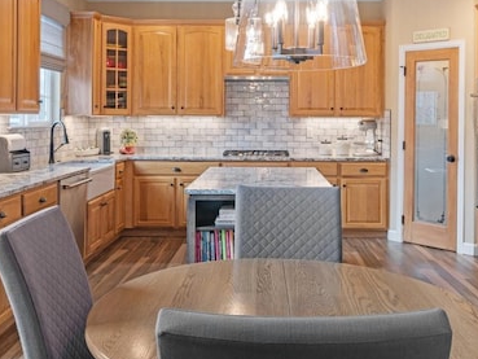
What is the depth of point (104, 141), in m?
5.71
